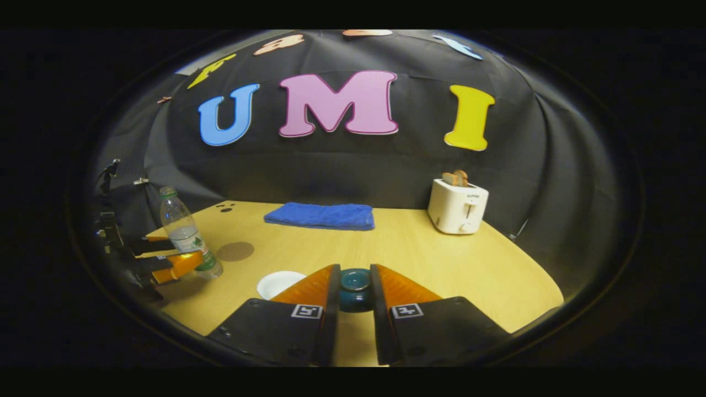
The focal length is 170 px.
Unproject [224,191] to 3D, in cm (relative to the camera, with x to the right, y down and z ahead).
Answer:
(-62.9, -11.2, 61.6)

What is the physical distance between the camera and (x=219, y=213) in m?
0.513

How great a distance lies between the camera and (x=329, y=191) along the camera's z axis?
57.0 centimetres

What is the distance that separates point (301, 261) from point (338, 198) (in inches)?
12.80

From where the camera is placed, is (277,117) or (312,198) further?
(312,198)

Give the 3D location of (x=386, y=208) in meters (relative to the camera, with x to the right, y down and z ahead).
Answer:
(0.117, -0.012, 0.579)

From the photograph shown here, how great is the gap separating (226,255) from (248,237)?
98 millimetres

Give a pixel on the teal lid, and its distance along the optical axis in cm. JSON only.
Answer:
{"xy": [354, 286], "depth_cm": 11.6}

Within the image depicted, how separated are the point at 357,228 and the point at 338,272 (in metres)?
0.315

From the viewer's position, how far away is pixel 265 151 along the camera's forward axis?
1.647ft

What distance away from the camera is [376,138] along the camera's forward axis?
44.4 centimetres

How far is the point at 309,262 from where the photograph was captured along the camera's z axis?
0.307 metres

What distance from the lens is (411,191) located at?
53.2 cm

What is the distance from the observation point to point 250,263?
27.8 cm

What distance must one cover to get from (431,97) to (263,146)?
0.595m

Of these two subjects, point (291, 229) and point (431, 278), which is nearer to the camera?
point (431, 278)

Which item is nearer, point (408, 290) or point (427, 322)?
point (427, 322)

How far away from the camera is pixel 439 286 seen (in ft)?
0.734
